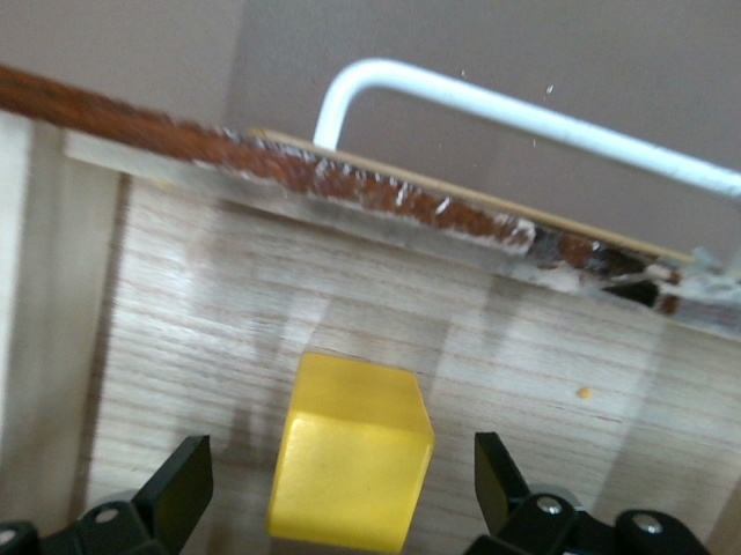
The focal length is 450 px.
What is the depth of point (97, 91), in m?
0.265
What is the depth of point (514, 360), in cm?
19.6
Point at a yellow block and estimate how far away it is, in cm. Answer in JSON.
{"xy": [359, 436], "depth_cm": 14.2}
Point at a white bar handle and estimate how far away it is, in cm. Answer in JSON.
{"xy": [374, 72], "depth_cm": 13.6}
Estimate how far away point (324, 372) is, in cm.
17.3
